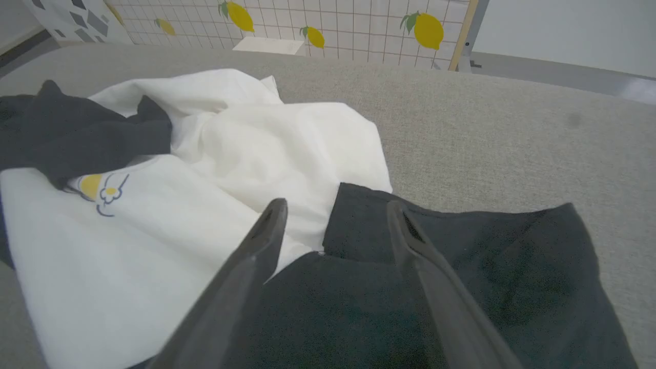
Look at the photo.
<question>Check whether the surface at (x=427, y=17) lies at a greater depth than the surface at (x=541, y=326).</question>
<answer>yep</answer>
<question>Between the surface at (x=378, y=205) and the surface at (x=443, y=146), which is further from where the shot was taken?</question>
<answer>surface at (x=443, y=146)</answer>
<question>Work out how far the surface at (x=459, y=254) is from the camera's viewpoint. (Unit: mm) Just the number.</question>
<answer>150</answer>
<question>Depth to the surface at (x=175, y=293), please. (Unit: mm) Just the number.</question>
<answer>135</answer>
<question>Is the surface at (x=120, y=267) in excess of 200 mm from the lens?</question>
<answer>nope</answer>
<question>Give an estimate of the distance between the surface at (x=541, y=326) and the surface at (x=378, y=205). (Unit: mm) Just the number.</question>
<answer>99</answer>
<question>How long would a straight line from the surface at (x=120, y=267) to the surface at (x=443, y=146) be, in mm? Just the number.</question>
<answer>238</answer>
